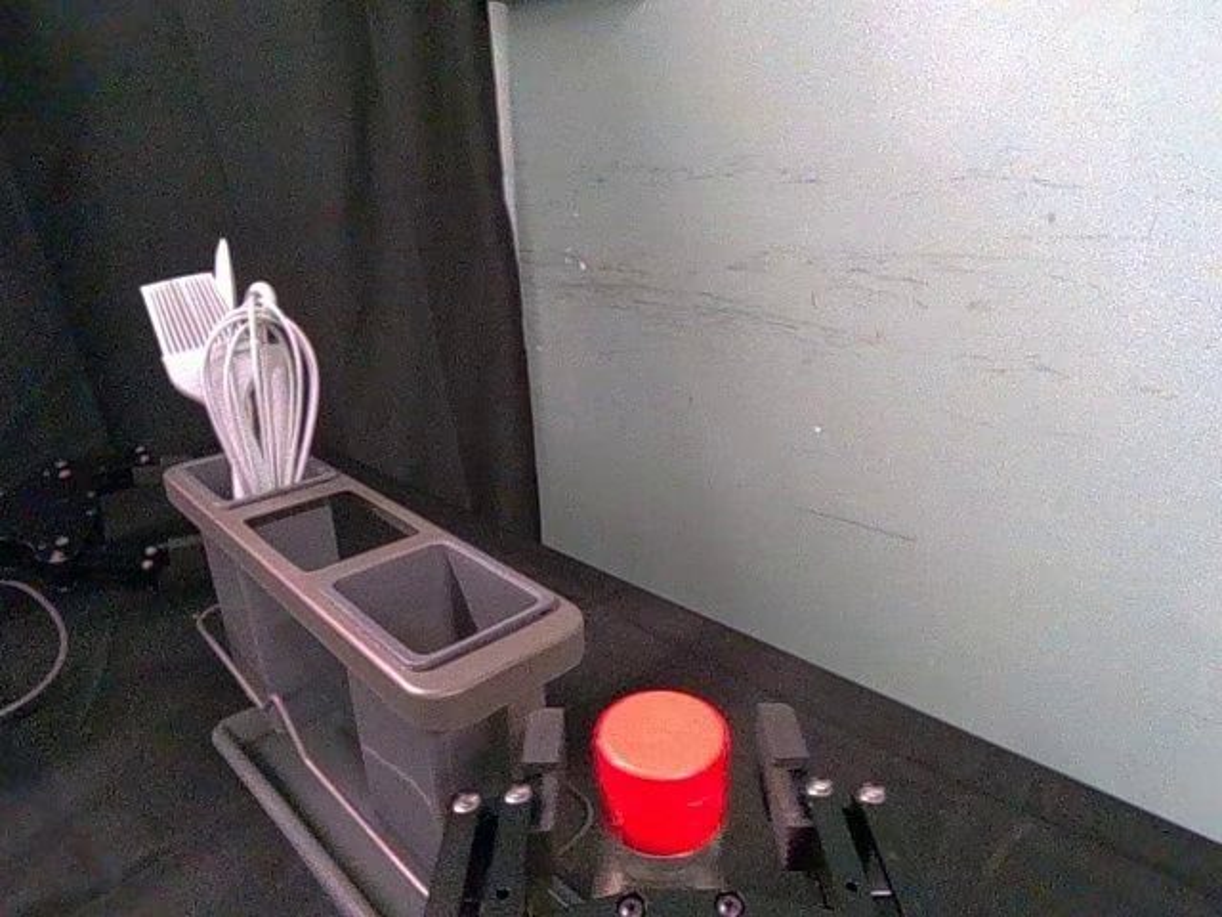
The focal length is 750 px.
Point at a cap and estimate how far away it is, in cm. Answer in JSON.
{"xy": [663, 774], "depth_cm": 14.0}
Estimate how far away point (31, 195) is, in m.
0.695
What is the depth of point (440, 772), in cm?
21.7
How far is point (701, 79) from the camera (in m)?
0.725
